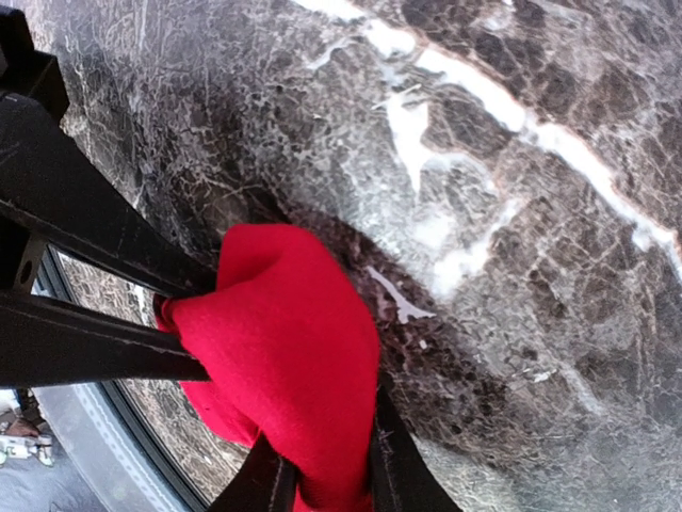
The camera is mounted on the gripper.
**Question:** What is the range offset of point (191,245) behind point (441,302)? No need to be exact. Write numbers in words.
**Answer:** Four centimetres

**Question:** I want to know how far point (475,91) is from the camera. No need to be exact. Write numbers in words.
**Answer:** Six centimetres

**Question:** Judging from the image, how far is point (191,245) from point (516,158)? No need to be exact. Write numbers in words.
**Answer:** Ten centimetres

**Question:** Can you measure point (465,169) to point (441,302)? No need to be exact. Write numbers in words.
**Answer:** Three centimetres

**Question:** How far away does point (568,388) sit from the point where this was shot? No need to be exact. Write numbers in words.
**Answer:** Seven centimetres

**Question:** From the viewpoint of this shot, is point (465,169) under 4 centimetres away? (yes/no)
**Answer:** No

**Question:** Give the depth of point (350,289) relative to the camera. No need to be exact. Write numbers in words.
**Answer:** Eight centimetres

